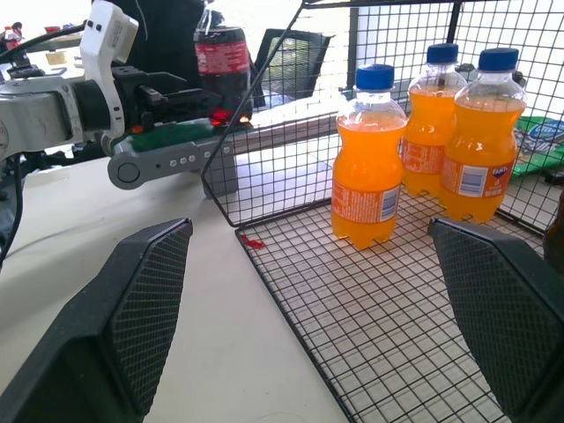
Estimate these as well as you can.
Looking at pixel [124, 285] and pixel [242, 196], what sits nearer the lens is pixel [124, 285].
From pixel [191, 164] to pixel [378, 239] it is 22.6 centimetres.
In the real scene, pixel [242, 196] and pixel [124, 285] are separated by 38.3 centimetres, point to point.
